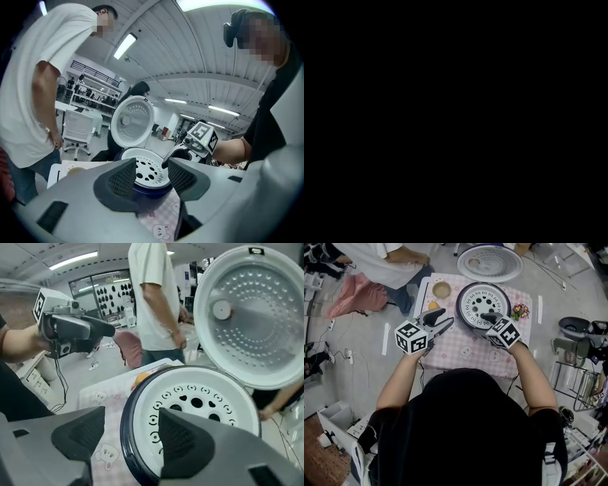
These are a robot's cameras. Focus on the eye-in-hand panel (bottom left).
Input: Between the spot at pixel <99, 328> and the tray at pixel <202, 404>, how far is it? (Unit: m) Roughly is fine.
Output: 0.28
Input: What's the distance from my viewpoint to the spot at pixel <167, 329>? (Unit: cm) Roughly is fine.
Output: 57
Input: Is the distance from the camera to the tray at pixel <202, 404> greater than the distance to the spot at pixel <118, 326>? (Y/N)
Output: N
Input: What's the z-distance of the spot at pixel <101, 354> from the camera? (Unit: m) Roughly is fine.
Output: 2.29
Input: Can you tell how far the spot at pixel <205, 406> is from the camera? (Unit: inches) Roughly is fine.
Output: 8
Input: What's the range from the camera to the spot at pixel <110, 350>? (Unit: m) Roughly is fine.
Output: 2.43
